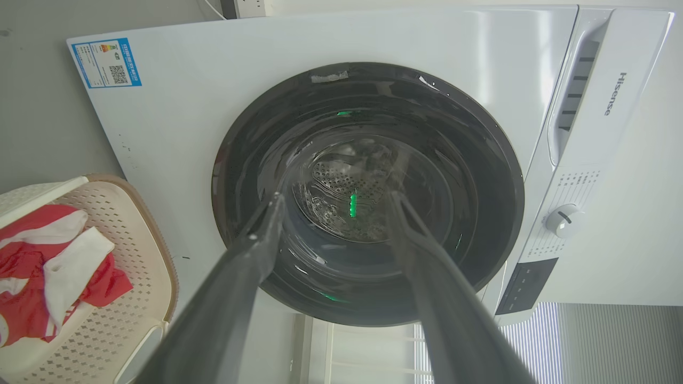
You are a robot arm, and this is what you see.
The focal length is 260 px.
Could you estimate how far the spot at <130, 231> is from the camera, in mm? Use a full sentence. The spot at <130, 231> lies at roughly 439 mm from the camera.
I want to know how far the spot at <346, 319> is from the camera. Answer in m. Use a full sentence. Seen from the camera, the spot at <346, 319> lies at a depth of 0.523 m.
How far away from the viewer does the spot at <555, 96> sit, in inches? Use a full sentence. The distance from the camera to the spot at <555, 96> is 13.8 in.
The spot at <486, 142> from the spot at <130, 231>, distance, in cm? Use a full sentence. The direct distance between the spot at <486, 142> and the spot at <130, 231> works out to 58.0 cm.
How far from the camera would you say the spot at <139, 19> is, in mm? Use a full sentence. The spot at <139, 19> appears at a camera distance of 541 mm.
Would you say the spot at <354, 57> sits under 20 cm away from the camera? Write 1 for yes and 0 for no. 0
